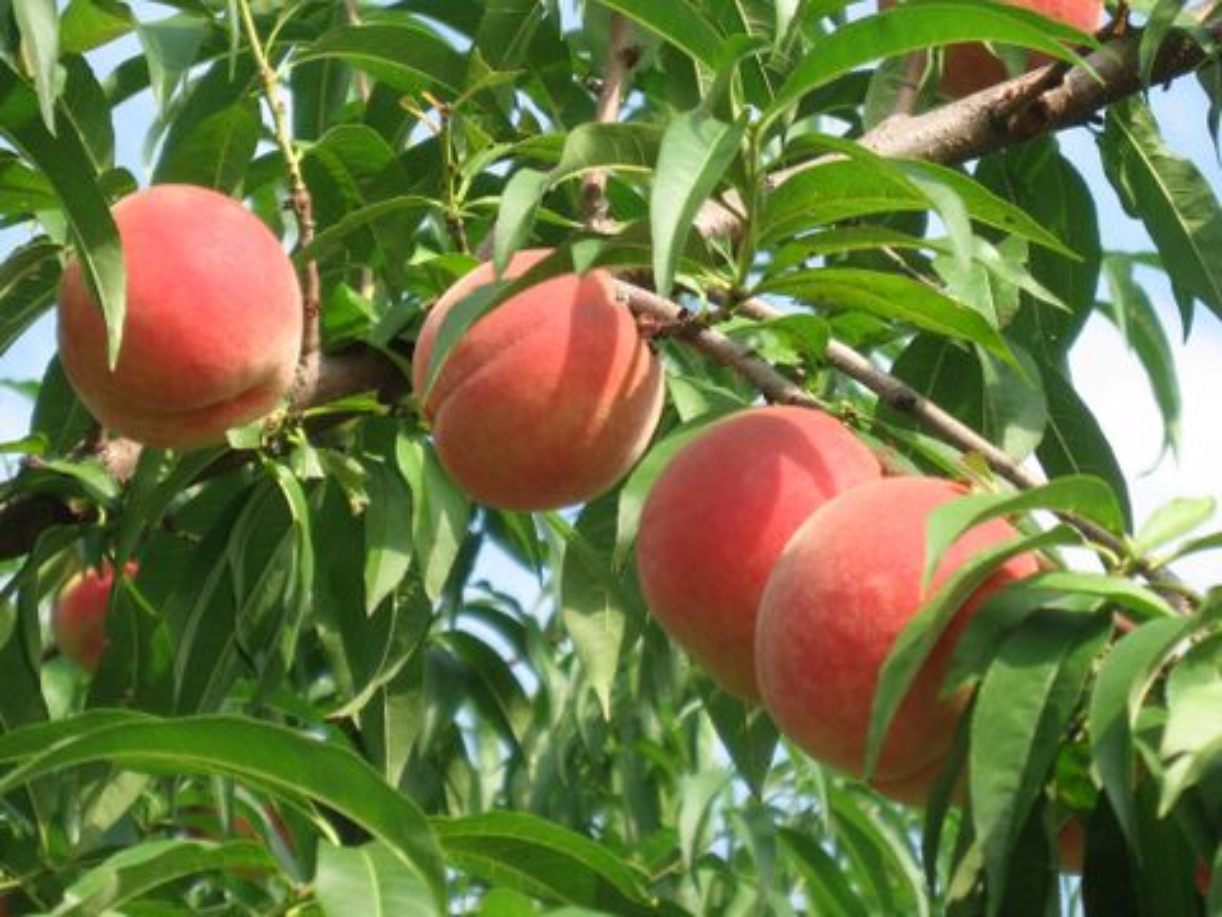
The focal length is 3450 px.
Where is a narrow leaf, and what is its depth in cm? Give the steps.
Position in the image: (686, 184)
Opposite edges: (658, 291), (706, 115)
Size in the image = √((706 − 658)² + (291 − 115)²) = 182 px
True size ≈ 4.8 cm
Depth = focal length × true size ÷ size in the image = 3450 × 4.8 ÷ 182 = 91.0 cm
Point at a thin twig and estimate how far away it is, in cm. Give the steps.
Position in the image: (968, 444)
Opposite edges: (744, 301), (1187, 607)
Size in the image = √((1187 − 744)² + (607 − 301)²) = 538 px
True size ≈ 15.3 cm
Depth = focal length × true size ÷ size in the image = 3450 × 15.3 ÷ 538 = 98.1 cm
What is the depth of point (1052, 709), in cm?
81.4
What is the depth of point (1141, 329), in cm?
137.3
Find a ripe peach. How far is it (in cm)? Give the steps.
Position in the image: (864, 622)
Opposite edges: (838, 767), (897, 477)
Size in the image = √((897 − 838)² + (767 − 477)²) = 296 px
True size ≈ 7.4 cm
Depth = focal length × true size ÷ size in the image = 3450 × 7.4 ÷ 296 = 86.2 cm
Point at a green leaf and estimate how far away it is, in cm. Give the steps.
Position in the image: (884, 194)
Opposite edges: (780, 184), (1070, 250)
Size in the image = √((1070 − 780)² + (250 − 184)²) = 297 px
True size ≈ 8.3 cm
Depth = focal length × true size ÷ size in the image = 3450 × 8.3 ÷ 297 = 96.4 cm
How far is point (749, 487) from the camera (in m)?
0.925
